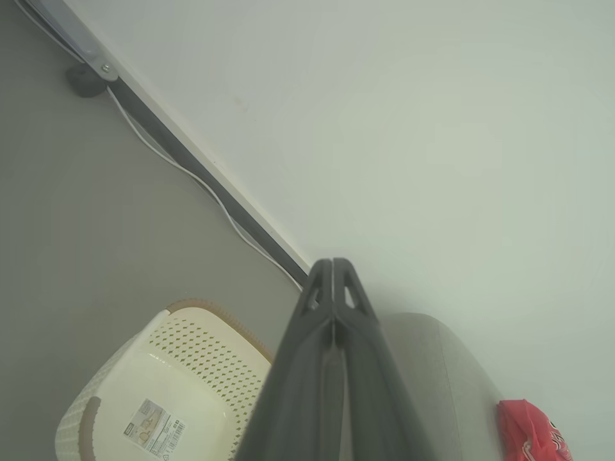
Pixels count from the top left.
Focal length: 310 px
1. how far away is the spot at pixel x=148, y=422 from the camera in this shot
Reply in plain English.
The photo places the spot at pixel x=148, y=422 at a depth of 0.445 m.
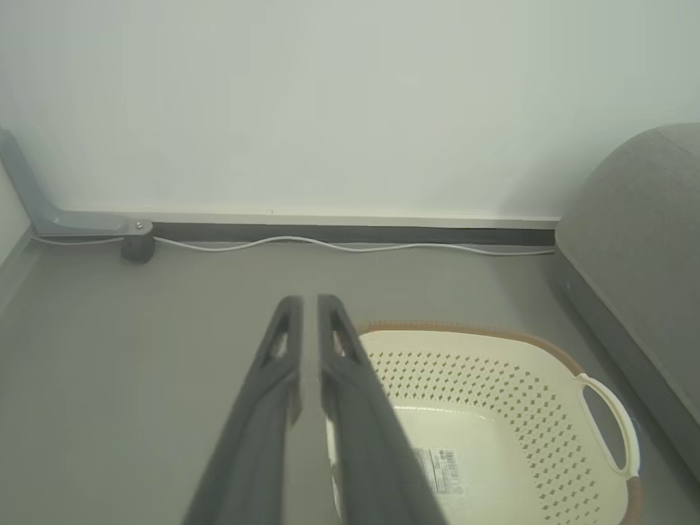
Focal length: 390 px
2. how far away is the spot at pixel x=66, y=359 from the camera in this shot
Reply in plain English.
The photo places the spot at pixel x=66, y=359 at a depth of 0.542 m.
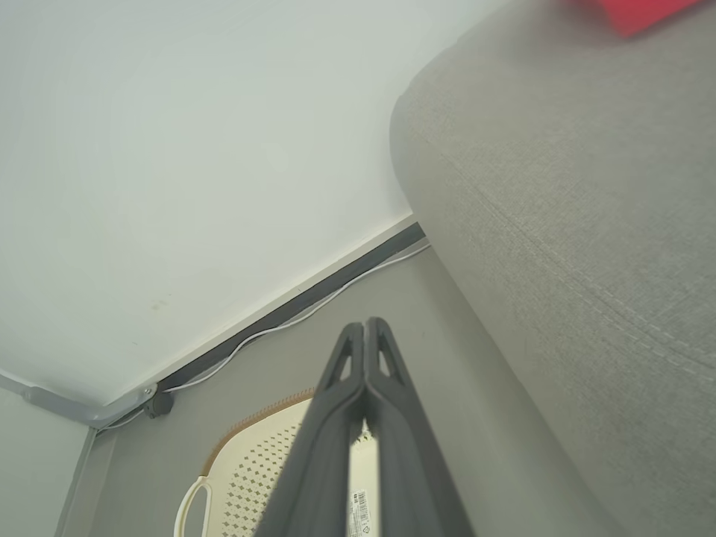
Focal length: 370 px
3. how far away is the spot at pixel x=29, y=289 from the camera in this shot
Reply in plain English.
The photo places the spot at pixel x=29, y=289 at a depth of 0.690 m.
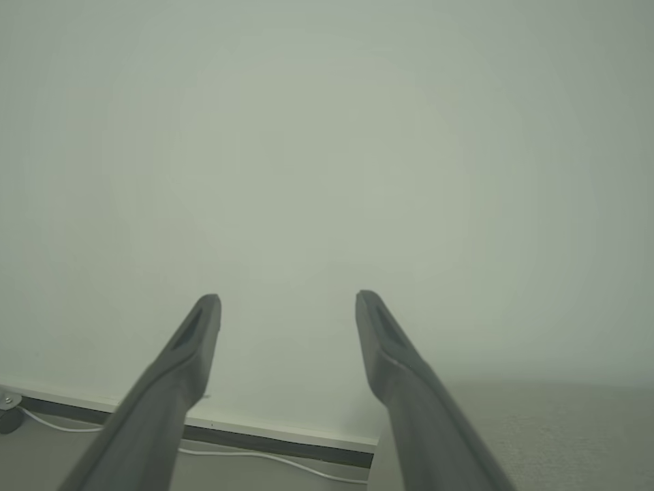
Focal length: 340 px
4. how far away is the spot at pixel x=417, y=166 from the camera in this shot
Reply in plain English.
The photo places the spot at pixel x=417, y=166 at a depth of 0.452 m.
